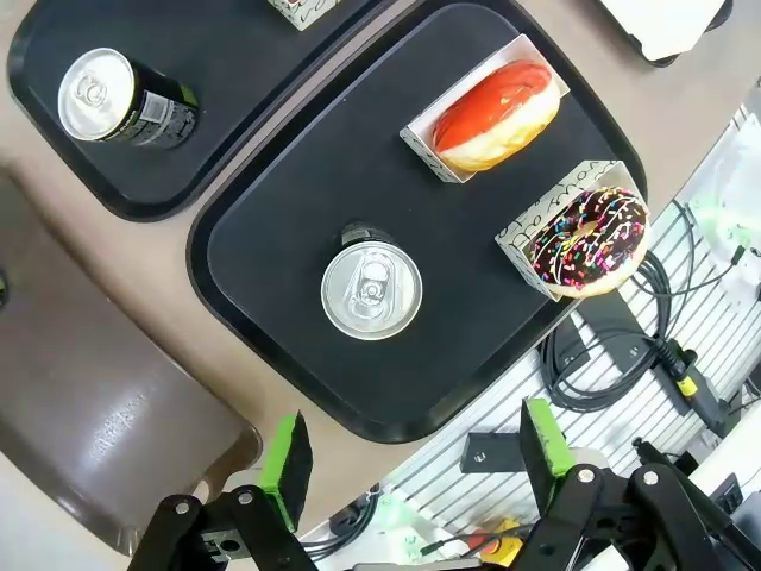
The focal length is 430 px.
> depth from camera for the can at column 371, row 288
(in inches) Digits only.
8.5
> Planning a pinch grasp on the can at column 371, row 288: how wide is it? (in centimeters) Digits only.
5.1
